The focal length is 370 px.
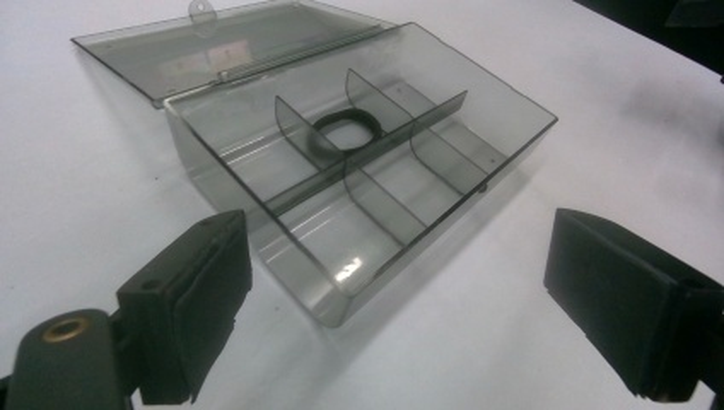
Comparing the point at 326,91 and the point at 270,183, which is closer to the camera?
the point at 270,183

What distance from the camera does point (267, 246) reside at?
158mm

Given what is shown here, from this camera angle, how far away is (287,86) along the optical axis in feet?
0.705

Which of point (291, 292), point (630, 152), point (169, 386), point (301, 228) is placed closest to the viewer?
point (169, 386)

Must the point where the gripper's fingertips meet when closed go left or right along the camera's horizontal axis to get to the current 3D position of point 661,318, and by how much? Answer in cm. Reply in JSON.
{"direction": "right", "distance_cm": 4.3}

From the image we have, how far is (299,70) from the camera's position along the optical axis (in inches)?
8.42

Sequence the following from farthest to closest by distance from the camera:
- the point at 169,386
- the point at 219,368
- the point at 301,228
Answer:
the point at 301,228 → the point at 219,368 → the point at 169,386

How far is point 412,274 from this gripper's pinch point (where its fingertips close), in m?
0.082

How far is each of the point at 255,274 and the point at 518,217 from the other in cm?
15.9

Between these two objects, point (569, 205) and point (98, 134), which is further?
point (569, 205)

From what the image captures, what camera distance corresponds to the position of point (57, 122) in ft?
0.662

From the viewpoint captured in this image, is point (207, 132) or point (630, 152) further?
point (630, 152)

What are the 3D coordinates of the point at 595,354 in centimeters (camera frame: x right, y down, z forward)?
(11.6, 7.4, 18.3)

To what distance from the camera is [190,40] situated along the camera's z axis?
266mm

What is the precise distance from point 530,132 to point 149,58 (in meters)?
0.254

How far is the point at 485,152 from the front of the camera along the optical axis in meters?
0.260

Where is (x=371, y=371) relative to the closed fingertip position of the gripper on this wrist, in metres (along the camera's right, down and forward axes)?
(-0.006, 0.063, 0.042)

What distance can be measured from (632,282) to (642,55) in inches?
19.46

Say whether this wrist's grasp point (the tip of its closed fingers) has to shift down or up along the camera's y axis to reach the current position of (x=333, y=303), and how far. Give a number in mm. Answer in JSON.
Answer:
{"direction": "down", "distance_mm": 28}

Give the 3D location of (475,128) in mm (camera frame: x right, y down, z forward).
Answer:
(82, -55, 268)

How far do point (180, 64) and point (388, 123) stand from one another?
5.71 inches

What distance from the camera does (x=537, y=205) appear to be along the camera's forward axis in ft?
0.786

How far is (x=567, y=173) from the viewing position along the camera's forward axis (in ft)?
0.879

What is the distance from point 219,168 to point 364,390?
4.27 inches

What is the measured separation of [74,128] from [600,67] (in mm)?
463

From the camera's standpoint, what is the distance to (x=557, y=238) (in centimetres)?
9.4

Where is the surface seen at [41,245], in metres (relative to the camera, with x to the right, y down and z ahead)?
(-0.140, 0.017, 0.160)
